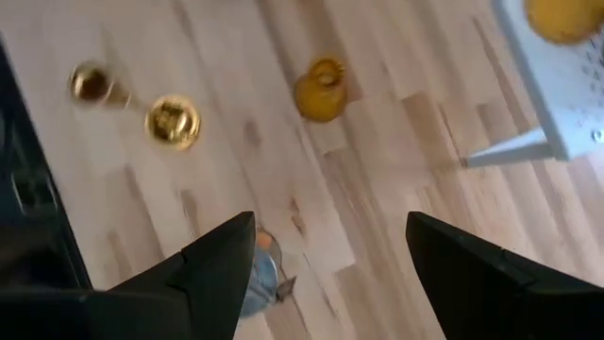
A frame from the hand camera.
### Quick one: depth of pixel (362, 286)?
It's 0.394 m away.

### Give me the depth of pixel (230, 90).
0.394 m.

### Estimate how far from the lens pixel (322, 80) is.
That's 0.333 m.

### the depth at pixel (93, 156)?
Looks like 0.382 m.

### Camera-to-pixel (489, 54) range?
I'd estimate 0.409 m.

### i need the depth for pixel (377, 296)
Estimated at 0.394 m.

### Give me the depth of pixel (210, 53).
Approximately 0.394 m.

